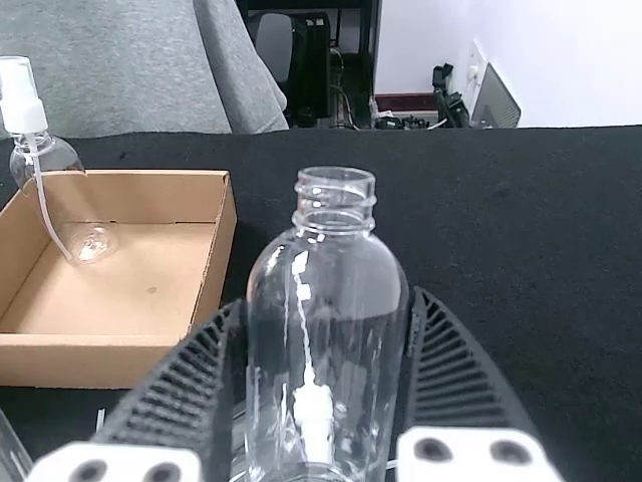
> What's the camera depth reading for the point at <192, 410>? In inches, please.
Approximately 3.7 in.
> I'd like the distance from the camera to the point at <471, 443>. In inches, please.
Approximately 3.2 in.
> Which object lies further away from the lens, the point at <246, 193> or the point at <73, 337>?
The point at <246, 193>.
> From the viewpoint of this shot, is the point at <23, 273> under 6.8 in away?
No.
> Please compare the point at <51, 167> and the point at <583, 460> and say which is nearer to the camera.
The point at <583, 460>.
> What distance is there between the point at <583, 460> and the point at <51, 167>? In inches, please.
Approximately 14.0 in.
